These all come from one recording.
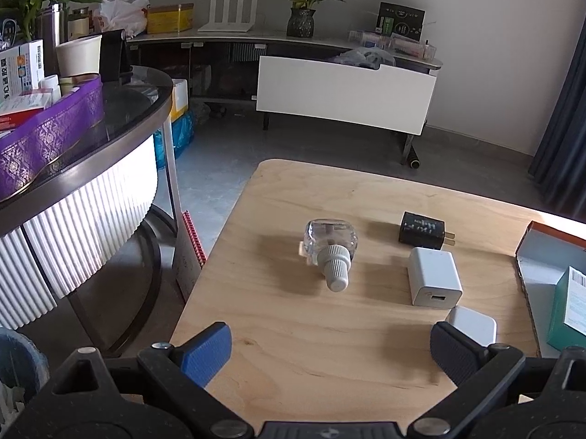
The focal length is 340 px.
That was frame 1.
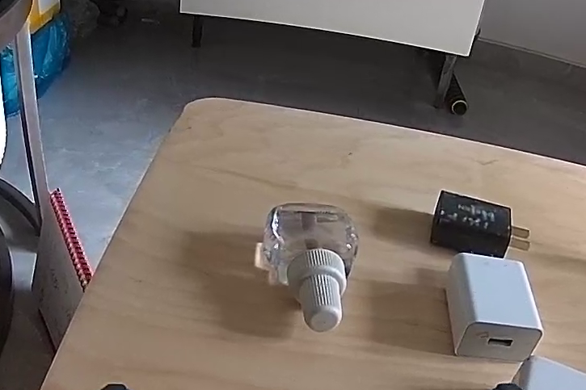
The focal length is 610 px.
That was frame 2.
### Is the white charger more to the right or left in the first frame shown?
right

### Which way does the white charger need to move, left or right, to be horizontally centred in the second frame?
left

